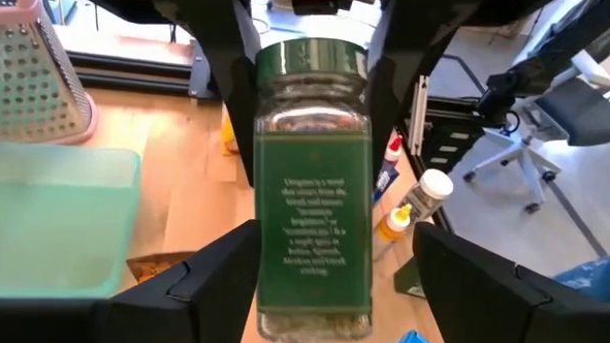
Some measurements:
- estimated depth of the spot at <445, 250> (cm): 8.4
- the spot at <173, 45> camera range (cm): 70.1
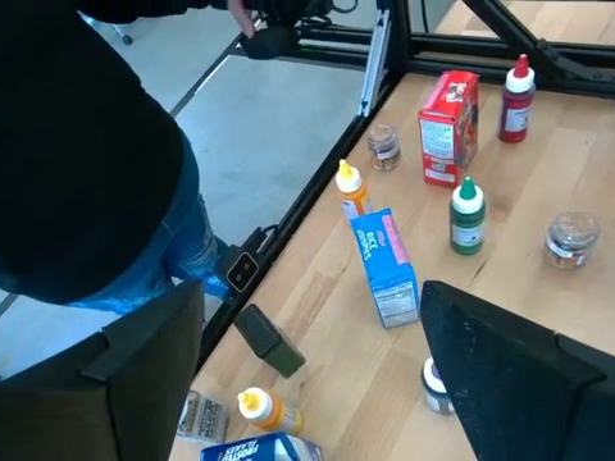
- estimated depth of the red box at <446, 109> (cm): 45.5
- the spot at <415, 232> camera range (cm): 52.7
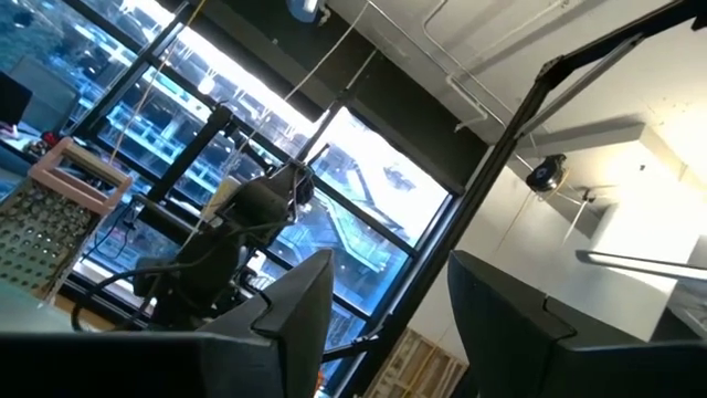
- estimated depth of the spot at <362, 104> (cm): 363.3
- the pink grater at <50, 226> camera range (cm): 52.0
